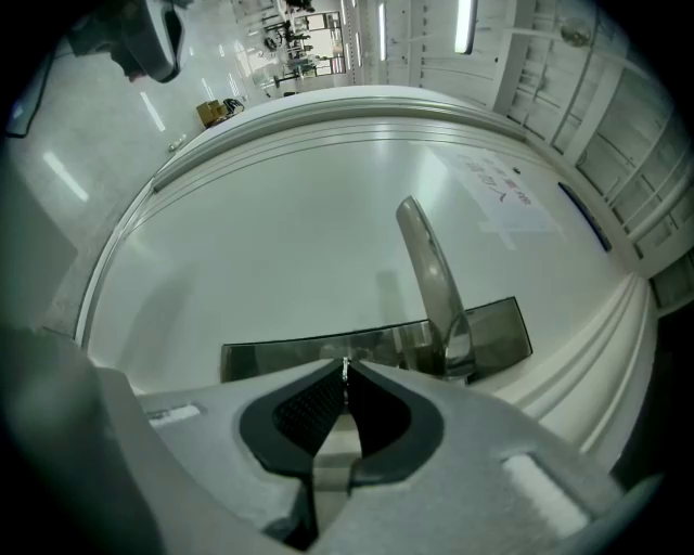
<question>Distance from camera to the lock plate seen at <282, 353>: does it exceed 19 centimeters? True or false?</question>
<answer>false</answer>
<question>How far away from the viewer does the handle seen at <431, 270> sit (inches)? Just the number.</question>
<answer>3.9</answer>
